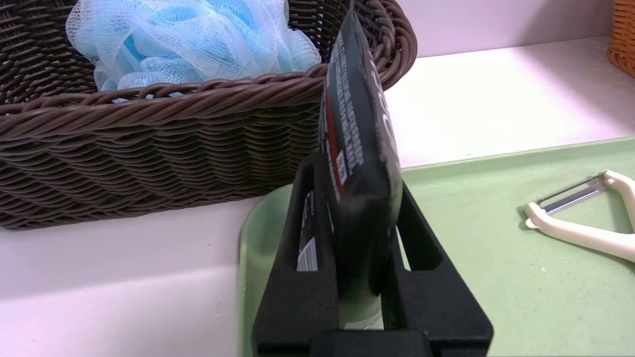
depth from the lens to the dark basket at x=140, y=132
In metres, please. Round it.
0.14 m
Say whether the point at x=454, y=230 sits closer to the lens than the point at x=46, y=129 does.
nope
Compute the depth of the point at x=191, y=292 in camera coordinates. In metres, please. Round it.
0.18 m
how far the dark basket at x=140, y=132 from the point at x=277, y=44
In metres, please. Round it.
0.08 m
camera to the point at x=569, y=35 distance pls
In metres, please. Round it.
0.34 m
